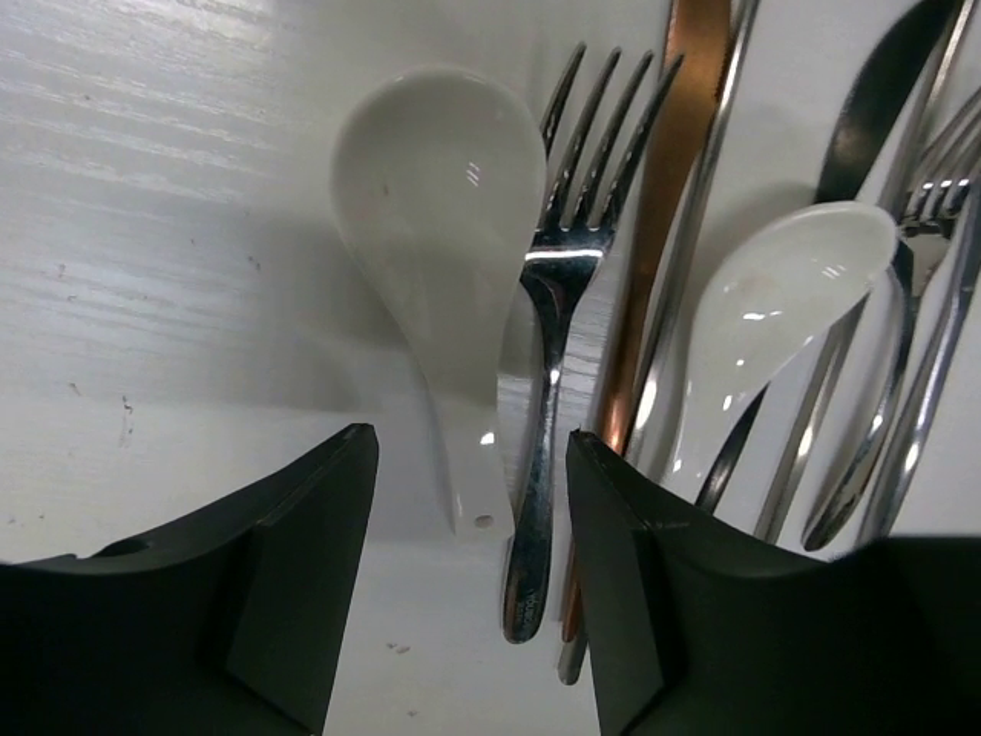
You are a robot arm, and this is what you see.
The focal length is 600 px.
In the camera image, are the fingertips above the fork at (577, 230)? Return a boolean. false
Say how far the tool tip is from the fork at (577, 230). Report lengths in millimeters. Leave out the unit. 58
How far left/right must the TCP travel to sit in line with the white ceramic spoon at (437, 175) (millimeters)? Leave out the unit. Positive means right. -5
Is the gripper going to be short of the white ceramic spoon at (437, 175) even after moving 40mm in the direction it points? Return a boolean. false
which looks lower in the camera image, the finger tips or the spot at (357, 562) the spot at (357, 562)
